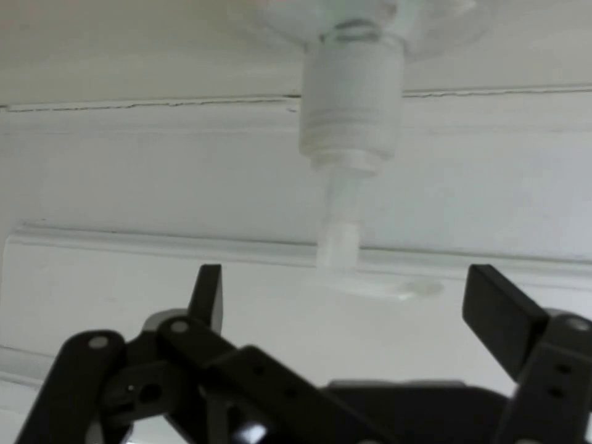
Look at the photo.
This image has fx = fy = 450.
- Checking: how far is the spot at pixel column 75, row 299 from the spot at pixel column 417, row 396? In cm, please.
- It comes to 20.7 cm.
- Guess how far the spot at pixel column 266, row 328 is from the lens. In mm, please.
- Its depth is about 215 mm.
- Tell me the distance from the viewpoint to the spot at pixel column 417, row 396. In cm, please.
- Depth: 9.4 cm.
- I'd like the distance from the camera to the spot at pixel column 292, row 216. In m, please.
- It's roughly 0.219 m from the lens.
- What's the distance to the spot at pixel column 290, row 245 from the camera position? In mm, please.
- Looks like 218 mm.
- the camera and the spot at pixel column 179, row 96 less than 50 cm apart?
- yes
